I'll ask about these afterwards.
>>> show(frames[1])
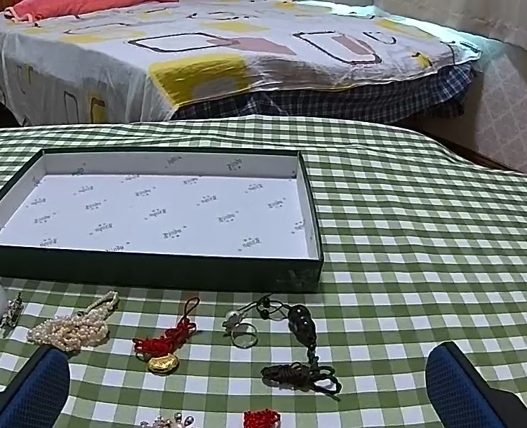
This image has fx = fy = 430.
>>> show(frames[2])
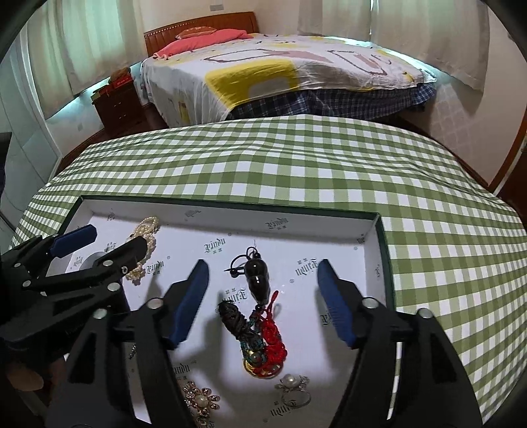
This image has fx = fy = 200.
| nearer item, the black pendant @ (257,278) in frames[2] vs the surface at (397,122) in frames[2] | the black pendant @ (257,278) in frames[2] |
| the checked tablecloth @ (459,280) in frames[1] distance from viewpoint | 375 mm |
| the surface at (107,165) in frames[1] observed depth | 509 mm |
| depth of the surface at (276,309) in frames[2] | 131 mm |
